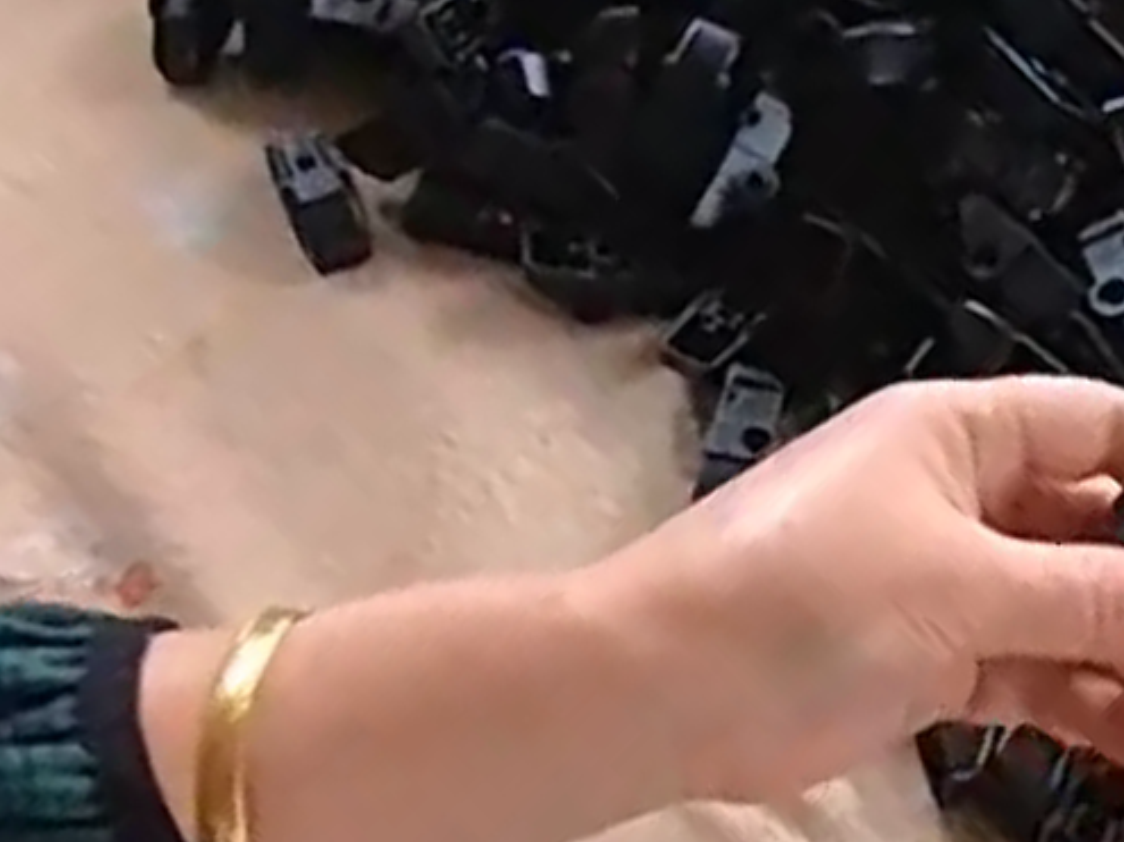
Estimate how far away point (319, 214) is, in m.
0.47
